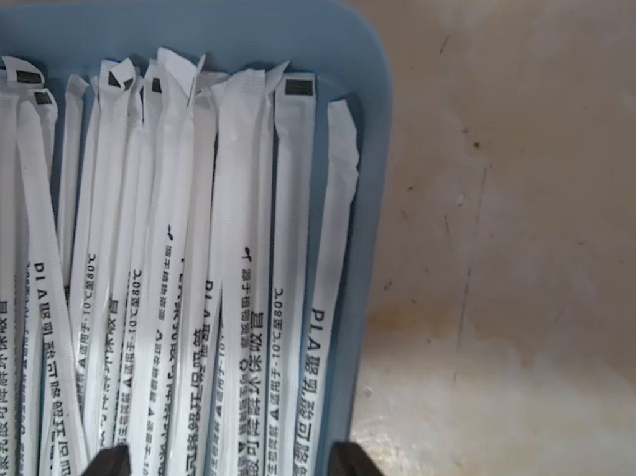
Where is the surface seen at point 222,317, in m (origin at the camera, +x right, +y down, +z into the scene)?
(-0.036, 0.028, 0.152)

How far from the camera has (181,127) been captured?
5.94 inches

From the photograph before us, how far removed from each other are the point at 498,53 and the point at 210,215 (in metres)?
0.109

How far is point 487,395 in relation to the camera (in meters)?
0.157

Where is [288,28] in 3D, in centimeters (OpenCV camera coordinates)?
(-1.0, -6.0, 13.0)

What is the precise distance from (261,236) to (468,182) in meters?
0.072

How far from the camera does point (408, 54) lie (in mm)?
157

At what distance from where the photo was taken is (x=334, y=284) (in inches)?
6.13

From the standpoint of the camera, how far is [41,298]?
0.161 m

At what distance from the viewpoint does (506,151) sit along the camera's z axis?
0.155m

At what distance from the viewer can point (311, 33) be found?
5.17 inches

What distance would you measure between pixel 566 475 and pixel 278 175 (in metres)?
0.131

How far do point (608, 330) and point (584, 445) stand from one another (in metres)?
0.035

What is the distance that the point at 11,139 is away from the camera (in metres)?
0.162

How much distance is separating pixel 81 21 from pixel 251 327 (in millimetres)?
120

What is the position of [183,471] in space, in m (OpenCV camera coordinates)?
(-0.052, 0.085, 0.154)

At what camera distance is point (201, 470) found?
15.9 centimetres

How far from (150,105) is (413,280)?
11.5cm
